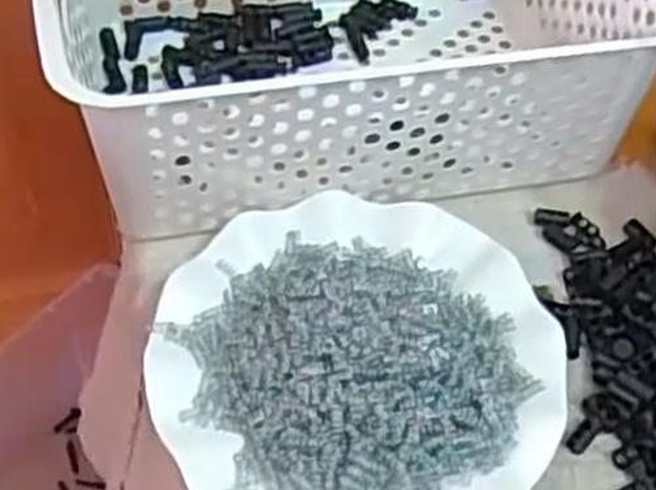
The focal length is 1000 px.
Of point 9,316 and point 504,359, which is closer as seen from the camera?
point 504,359

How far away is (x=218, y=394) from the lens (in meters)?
0.441

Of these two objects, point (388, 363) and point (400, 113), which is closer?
point (388, 363)

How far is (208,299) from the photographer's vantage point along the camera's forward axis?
473 millimetres

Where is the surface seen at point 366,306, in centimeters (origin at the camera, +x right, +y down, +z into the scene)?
(1.6, 2.6, 43.2)

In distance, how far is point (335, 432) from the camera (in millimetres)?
417

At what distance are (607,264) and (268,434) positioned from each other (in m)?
0.201

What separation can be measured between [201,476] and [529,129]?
23.2cm

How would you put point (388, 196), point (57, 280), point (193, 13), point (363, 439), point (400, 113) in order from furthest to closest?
point (57, 280) > point (193, 13) > point (388, 196) > point (400, 113) > point (363, 439)

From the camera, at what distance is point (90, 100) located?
43.2 centimetres

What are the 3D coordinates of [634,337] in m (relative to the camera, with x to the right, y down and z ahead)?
(0.145, 0.044, 0.474)

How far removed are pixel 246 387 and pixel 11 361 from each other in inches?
20.17

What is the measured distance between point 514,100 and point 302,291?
138 mm

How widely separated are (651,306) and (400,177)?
138 millimetres

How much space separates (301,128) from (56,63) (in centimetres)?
11.1

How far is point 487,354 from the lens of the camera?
0.445 m

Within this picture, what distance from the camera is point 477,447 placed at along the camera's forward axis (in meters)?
0.427

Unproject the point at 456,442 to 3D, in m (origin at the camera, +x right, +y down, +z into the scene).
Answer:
(0.054, 0.084, 0.425)

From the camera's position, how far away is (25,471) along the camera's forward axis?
0.924 metres

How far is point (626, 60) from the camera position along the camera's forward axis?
47.7 centimetres

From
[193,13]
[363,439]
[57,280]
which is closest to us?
[363,439]

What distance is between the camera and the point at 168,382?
439 millimetres

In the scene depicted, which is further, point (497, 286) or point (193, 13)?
point (193, 13)
